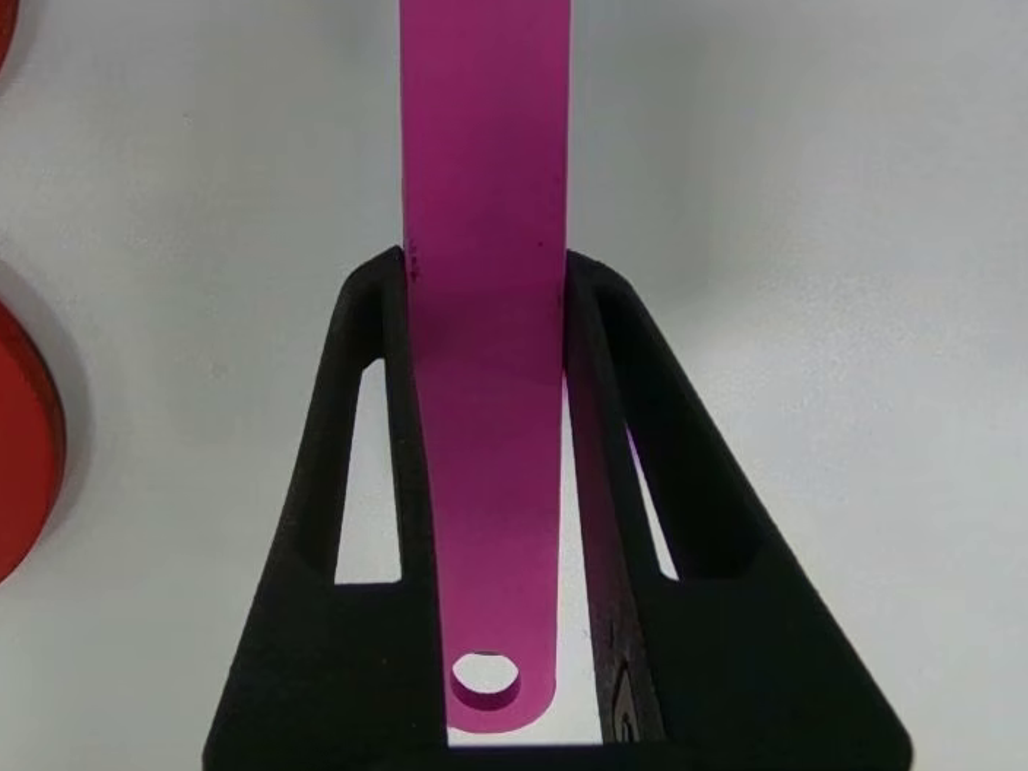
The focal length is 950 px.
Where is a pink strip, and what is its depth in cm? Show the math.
Pixel: (485, 98)
Opposite edges: (406, 269), (565, 269)
Apparent size = 565 - 406 = 159 px
True size ≈ 2.0 cm
Distance from the camera = focal length × true size / apparent size = 950 × 2.0 / 159 = 11.9 cm
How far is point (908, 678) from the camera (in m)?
0.19
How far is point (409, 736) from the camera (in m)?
0.07
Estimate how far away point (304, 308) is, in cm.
15.5
